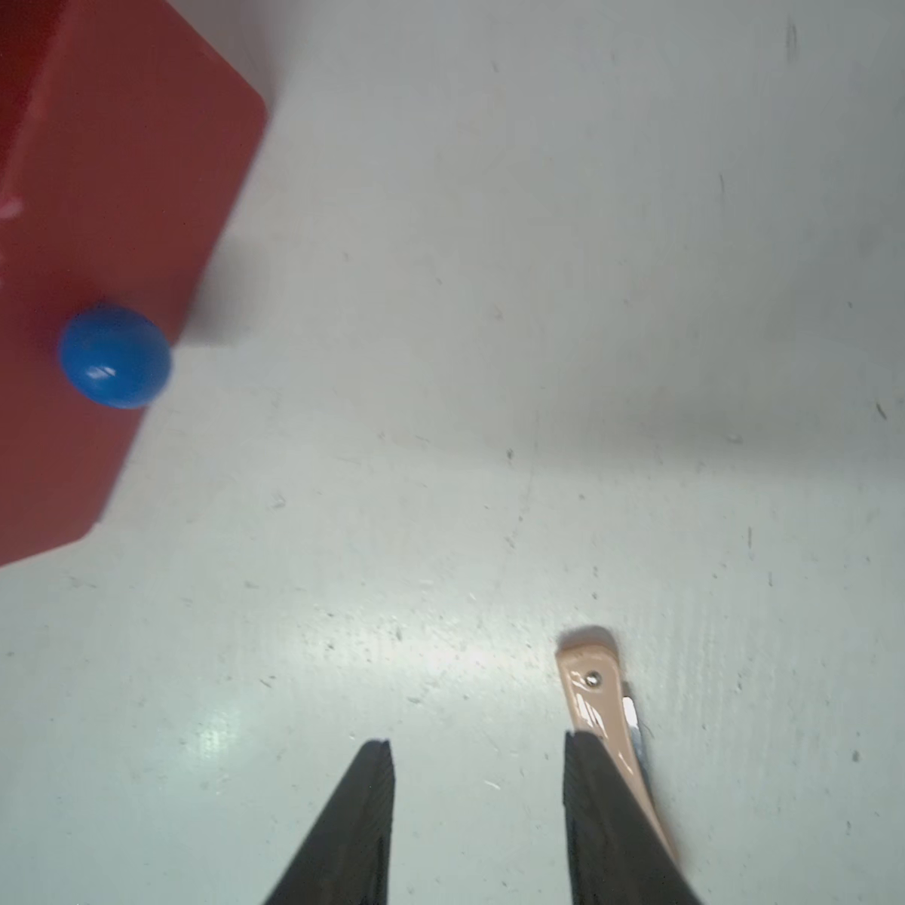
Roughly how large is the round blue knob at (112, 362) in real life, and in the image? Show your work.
Actual span ≈ 3.0 cm
Edge pixels: (97, 402), (132, 311)
Span in the image = √((132 - 97)² + (402 - 311)²) = 97 px
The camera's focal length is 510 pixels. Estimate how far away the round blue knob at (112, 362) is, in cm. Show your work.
Distance from the camera = focal length × actual span / span in the image = 510 × 3.0 / 97 = 15.8 cm
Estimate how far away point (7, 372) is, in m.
0.149
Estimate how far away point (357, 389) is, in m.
0.190
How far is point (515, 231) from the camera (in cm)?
17.3
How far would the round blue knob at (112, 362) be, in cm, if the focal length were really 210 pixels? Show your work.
Distance from the camera = focal length × actual span / span in the image = 210 × 3.0 / 97 = 6.5 cm
